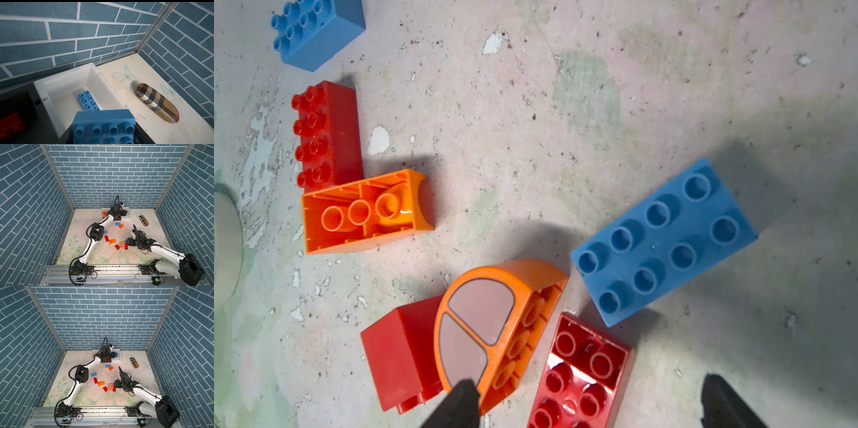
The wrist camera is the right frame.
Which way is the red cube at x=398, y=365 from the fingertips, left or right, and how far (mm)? 89 millimetres to the left.
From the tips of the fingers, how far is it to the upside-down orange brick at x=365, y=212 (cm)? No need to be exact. Around 16 centimetres to the upside-down orange brick at x=365, y=212.
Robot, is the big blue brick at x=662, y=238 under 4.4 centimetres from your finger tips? Nope
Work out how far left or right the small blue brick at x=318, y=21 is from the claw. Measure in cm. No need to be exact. 17 centimetres to the left.
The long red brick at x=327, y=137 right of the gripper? Nope
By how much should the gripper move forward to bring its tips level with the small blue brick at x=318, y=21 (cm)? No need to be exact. The small blue brick at x=318, y=21: 18 centimetres.
